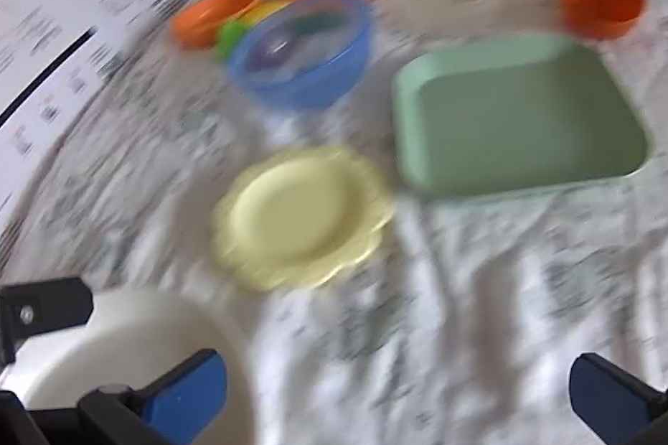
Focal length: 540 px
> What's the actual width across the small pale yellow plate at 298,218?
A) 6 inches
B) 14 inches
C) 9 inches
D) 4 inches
D
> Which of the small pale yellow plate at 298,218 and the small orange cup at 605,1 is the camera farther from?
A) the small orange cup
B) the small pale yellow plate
A
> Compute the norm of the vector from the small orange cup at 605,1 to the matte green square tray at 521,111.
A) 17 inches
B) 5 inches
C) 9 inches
B
